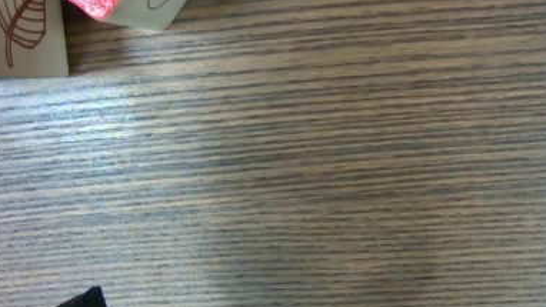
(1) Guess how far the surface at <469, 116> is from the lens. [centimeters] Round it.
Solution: It's roughly 11cm from the lens.
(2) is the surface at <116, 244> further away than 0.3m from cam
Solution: no
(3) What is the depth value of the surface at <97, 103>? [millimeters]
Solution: Around 126mm.
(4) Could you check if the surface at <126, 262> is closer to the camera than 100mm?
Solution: no
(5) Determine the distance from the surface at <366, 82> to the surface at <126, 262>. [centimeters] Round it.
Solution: Straight line: 8cm.
